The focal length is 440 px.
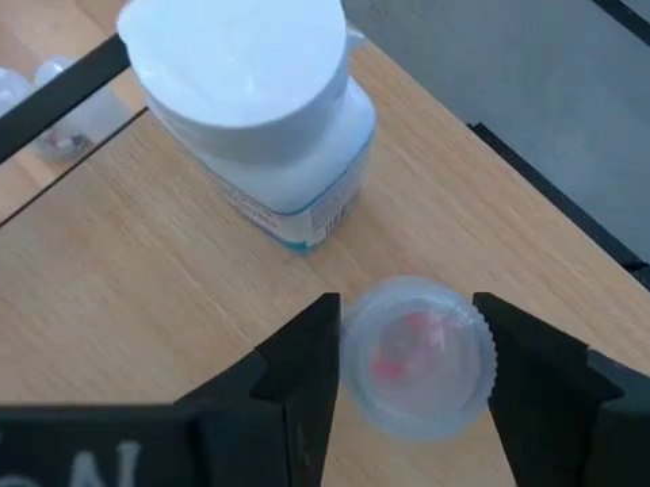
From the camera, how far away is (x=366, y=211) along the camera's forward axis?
154mm

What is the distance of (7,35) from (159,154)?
0.909ft

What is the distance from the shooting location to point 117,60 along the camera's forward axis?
0.136m

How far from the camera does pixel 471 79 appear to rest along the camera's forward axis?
1230 millimetres

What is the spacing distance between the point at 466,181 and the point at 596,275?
0.187 ft

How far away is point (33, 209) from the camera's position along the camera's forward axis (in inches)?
6.16

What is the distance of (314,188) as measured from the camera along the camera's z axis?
0.326 feet

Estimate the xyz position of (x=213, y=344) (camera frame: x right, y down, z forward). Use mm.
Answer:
(-36, 33, 146)

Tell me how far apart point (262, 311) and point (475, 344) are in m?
0.079

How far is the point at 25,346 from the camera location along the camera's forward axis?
147 mm

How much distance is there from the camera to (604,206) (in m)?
1.145

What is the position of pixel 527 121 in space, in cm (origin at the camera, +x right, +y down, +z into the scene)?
(58.4, -35.4, 120.2)

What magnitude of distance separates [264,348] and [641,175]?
144.2 centimetres

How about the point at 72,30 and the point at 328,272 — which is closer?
the point at 328,272

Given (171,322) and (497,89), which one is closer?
(171,322)

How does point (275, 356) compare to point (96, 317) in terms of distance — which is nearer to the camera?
point (275, 356)

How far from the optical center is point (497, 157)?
0.157 metres
